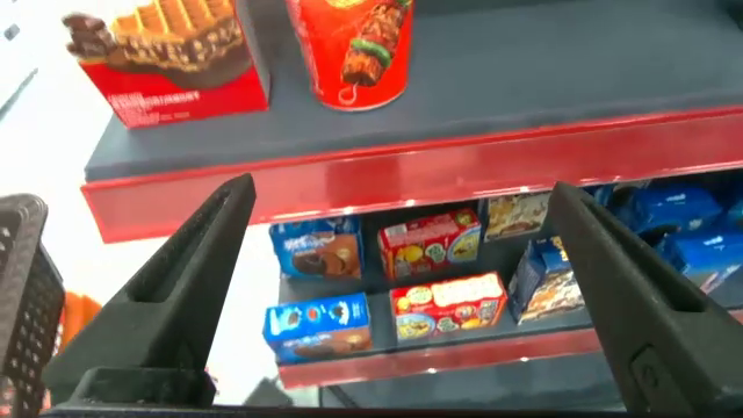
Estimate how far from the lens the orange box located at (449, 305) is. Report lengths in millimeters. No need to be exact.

about 502 mm

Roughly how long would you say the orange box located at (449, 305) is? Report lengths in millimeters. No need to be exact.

about 151 mm

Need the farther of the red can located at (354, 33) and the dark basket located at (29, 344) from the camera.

the dark basket

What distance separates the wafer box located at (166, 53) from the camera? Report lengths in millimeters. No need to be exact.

about 214 mm

